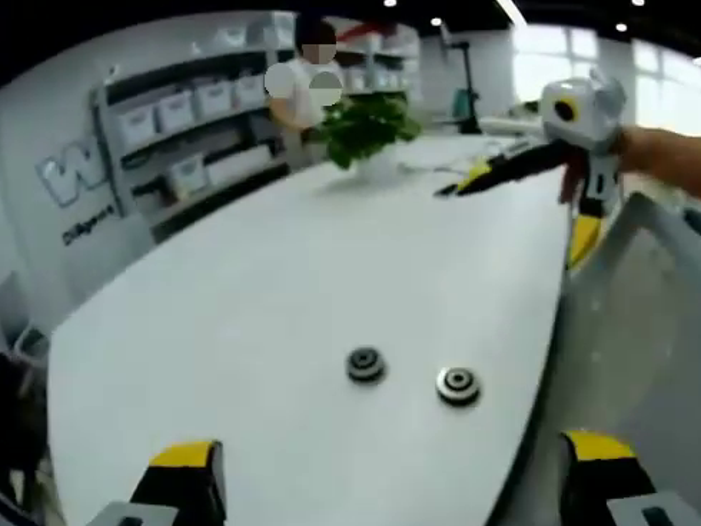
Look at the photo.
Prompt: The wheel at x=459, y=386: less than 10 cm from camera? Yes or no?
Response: No.

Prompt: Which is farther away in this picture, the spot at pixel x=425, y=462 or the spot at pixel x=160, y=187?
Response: spot at pixel x=160, y=187

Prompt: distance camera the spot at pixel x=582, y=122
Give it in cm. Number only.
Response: 18.9

